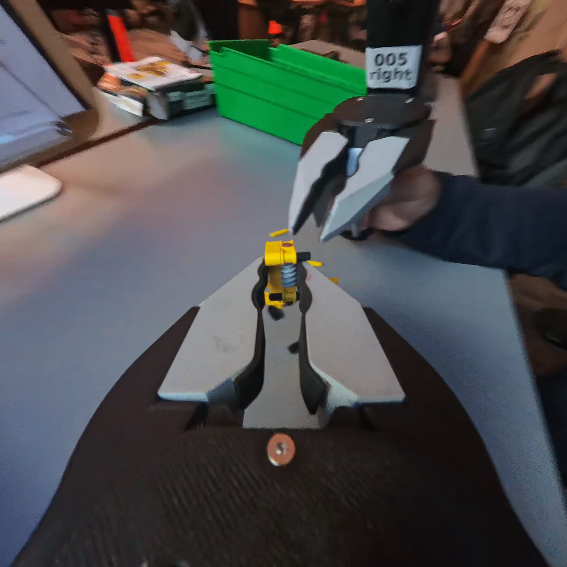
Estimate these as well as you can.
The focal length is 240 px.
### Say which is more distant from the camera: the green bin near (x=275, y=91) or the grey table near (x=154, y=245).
green bin

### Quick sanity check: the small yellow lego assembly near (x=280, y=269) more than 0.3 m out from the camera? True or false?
False.

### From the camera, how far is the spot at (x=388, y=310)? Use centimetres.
24.5

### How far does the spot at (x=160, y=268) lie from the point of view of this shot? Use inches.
9.2

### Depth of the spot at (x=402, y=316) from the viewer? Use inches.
9.6

